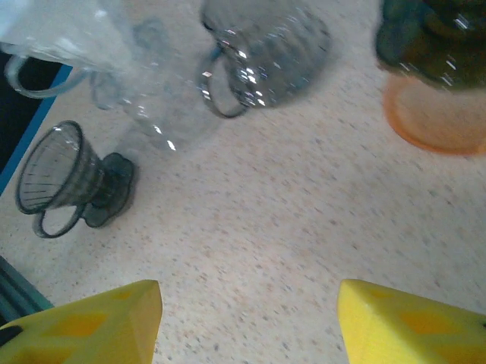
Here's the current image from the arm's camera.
Prompt: teleop check: sideways distance from claw to the looped handle at [39, 230]?
Response: 20.3 centimetres to the left

Prompt: What forward advance puts the fingertips level with the looped handle at [39, 230]?
Response: 17.0 centimetres

